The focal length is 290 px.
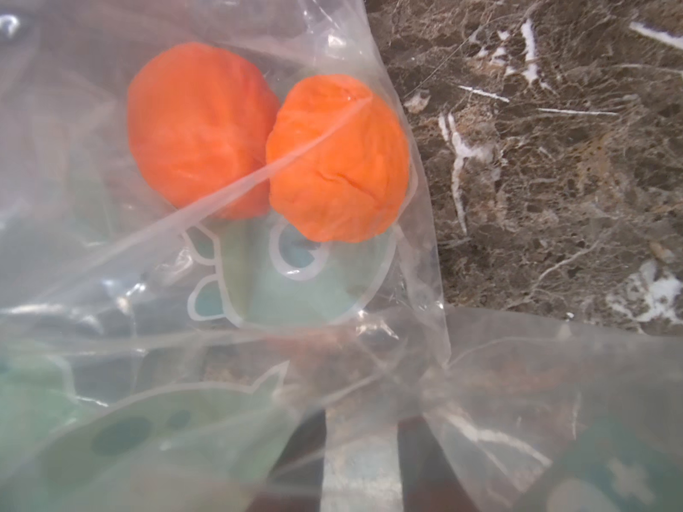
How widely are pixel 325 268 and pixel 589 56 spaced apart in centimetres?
19.1

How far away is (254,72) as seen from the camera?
0.14 m

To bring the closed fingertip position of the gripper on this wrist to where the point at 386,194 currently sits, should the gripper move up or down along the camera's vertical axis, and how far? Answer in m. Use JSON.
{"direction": "up", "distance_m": 0.075}

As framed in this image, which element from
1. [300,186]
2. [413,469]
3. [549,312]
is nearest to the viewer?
[413,469]

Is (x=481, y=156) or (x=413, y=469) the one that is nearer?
(x=413, y=469)

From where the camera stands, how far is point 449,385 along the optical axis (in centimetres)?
14.8

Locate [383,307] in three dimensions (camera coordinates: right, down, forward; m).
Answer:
(0.024, 0.027, 0.156)

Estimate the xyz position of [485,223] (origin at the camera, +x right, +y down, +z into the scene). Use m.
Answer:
(0.082, -0.017, 0.157)

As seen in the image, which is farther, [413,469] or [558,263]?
[558,263]

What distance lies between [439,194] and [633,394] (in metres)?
0.13

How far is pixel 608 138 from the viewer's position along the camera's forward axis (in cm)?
14.7

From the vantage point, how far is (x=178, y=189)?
0.454ft

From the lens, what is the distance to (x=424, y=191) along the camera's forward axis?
6.62 inches

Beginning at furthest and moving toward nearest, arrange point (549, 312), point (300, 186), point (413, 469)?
1. point (549, 312)
2. point (300, 186)
3. point (413, 469)

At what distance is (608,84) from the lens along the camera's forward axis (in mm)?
151

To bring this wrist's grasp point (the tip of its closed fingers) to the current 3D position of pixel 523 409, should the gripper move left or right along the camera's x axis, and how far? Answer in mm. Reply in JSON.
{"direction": "right", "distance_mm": 85}

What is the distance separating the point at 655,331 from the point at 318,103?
19.0cm

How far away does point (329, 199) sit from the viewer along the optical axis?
120 millimetres

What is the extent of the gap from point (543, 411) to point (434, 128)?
0.515 feet

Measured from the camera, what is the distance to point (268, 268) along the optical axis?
0.549ft

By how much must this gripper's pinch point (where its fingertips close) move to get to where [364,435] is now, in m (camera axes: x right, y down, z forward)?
(0.005, 0.038, 0.055)

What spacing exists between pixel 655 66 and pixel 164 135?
25.8 centimetres

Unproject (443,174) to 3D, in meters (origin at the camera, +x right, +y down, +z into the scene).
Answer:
(0.061, -0.045, 0.167)

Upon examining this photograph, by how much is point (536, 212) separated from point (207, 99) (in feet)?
0.57

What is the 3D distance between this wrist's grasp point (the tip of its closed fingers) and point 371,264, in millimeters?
77

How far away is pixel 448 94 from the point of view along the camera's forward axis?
17.3 cm

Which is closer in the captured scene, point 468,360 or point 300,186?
point 300,186
